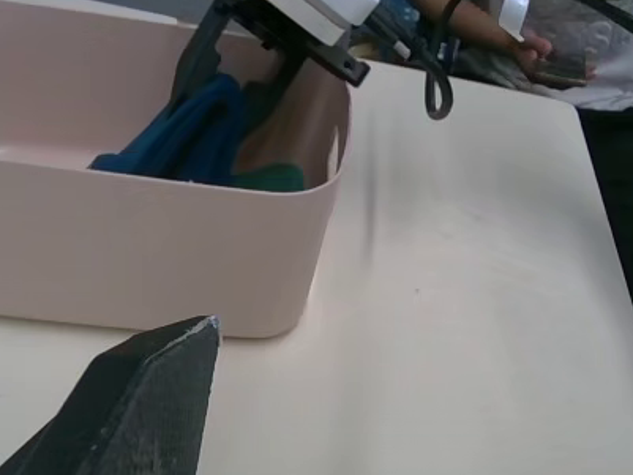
The Euclidean distance from the surface at <588, 62> to the surface at <322, 57> measures 80.0 cm.
The actual distance between the surface at <313, 450> and the surface at <329, 395> is close to 3.2 cm.
The range from the camera to the surface at <588, 62> is 94.3 cm.
